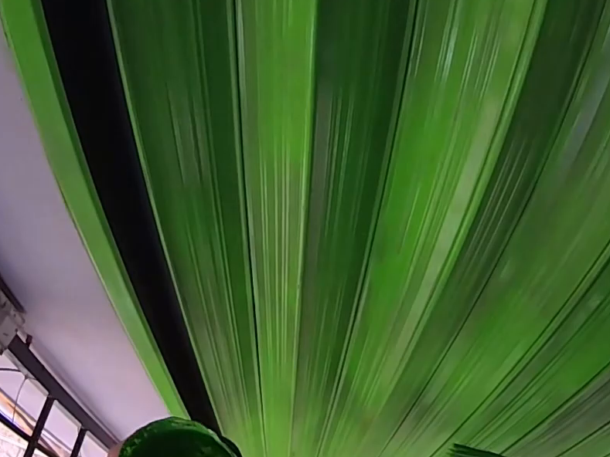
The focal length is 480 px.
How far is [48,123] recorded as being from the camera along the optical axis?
0.362 meters

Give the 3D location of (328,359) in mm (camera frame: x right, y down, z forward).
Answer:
(42, 221, 785)

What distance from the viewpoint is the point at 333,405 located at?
3.112 ft

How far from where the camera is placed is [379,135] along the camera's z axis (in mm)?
458

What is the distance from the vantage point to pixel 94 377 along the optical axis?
2.607ft

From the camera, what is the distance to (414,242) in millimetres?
523

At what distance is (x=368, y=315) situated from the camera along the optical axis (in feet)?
2.254

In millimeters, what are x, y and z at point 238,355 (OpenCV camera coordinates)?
(-117, 224, 816)

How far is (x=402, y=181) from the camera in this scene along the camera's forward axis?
0.492m

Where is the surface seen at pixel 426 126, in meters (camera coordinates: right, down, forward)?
(0.114, -0.095, 0.428)

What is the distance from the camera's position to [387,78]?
411 mm

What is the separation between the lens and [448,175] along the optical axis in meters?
0.431
